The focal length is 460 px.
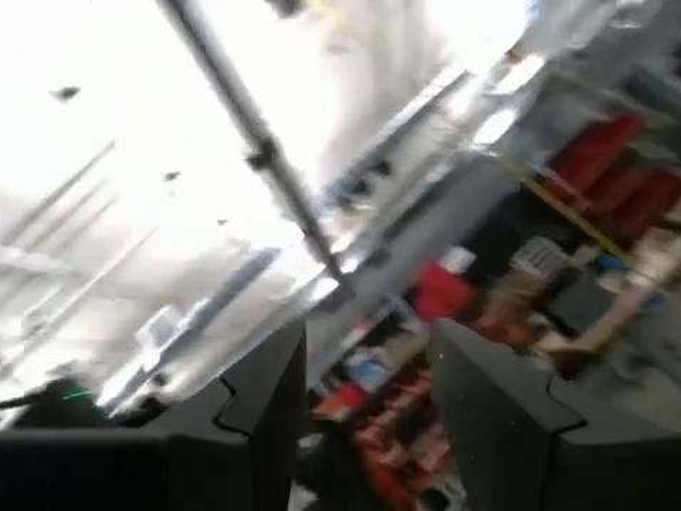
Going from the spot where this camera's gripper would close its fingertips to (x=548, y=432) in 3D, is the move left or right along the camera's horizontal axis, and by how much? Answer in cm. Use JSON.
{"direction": "right", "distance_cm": 2.1}

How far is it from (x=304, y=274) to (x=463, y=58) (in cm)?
245.7

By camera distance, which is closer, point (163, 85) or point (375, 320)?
point (163, 85)

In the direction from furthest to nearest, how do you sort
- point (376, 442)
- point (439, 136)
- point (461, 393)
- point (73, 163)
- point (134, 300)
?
1. point (439, 136)
2. point (134, 300)
3. point (73, 163)
4. point (376, 442)
5. point (461, 393)

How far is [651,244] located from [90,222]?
309.7cm

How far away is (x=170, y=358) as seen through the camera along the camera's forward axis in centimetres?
411.5

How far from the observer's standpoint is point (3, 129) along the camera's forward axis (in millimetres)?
2069

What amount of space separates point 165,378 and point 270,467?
4.674 meters

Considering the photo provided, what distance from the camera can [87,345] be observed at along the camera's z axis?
11.863ft

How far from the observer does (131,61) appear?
2.234 m

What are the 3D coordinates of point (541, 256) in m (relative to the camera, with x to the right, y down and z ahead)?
(1.953, 0.008, 4.538)

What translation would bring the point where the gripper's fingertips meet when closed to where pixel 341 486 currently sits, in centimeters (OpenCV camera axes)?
(-0.5, 25.7, 43.5)

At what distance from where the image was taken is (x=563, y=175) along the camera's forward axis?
15.119ft

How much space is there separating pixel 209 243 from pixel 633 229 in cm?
374.6

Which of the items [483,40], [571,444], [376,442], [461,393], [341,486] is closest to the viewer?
[571,444]

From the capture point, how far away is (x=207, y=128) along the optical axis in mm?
2881

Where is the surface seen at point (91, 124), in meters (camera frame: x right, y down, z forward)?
(-1.313, -0.691, 2.345)

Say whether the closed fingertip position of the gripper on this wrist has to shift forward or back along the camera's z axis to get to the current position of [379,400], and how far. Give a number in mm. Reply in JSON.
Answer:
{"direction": "forward", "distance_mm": 2008}

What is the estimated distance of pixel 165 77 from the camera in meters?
2.419

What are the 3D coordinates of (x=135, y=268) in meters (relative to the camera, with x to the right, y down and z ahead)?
(-1.554, 0.102, 3.389)

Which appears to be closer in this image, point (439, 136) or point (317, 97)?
point (317, 97)

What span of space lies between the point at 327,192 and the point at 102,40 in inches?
97.45

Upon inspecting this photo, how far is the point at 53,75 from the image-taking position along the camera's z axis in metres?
2.039

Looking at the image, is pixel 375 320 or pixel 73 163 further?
pixel 375 320

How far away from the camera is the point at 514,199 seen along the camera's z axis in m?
4.758

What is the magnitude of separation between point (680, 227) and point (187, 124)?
2623 mm

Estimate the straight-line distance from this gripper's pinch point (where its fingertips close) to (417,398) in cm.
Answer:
206.7
